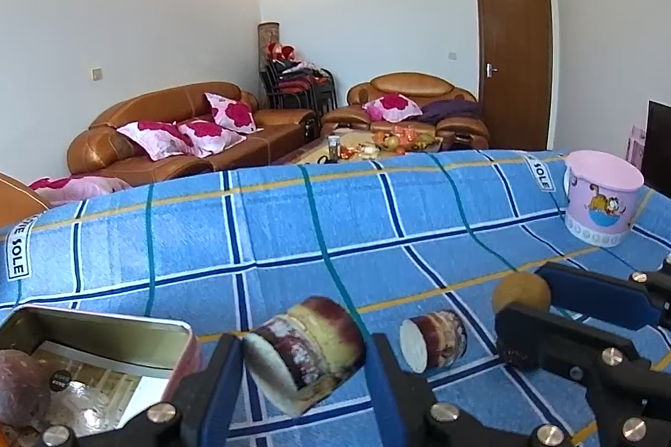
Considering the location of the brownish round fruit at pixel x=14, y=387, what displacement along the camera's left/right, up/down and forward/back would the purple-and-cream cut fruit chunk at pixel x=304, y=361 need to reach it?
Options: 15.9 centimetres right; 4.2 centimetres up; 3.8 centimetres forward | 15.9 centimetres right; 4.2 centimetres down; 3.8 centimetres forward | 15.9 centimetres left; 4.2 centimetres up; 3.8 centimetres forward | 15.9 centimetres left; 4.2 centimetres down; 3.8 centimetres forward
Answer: 15.9 centimetres left; 4.2 centimetres down; 3.8 centimetres forward
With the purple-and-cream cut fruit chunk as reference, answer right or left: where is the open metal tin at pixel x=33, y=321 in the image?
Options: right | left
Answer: left
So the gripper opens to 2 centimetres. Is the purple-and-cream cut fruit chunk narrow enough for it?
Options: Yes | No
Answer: No
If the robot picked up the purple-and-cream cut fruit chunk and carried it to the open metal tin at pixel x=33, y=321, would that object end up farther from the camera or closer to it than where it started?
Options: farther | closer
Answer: farther
